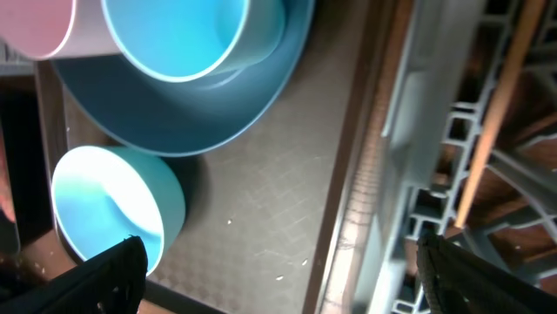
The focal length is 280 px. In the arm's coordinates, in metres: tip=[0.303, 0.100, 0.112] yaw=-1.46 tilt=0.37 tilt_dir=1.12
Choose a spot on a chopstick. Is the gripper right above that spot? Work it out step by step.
Chopstick: pixel (492, 113)
Going straight down, the gripper lands at: (328, 166)
Gap right in the picture ≈ 0.088 m
Gap up in the picture ≈ 0.043 m
Picture right, in the arm's axes = (cos(yaw), sin(yaw)) = (cos(-1.46), sin(-1.46)) = (0.111, -0.994)
Picture up, in the arm's axes = (-sin(yaw), cos(yaw)) = (0.994, 0.111)
Move = gap right × picture right + gap up × picture up = 0.088 × (0.111, -0.994) + 0.043 × (0.994, 0.111) = (0.053, -0.083) m
New position = tip + move = (0.303, 0.100) + (0.053, -0.083) = (0.356, 0.017) m
Distance to move = √(0.053² + (-0.083)²) = 0.098 m
Lined up (within 0.02 m)? 0.098 ≥ 0.02, so no
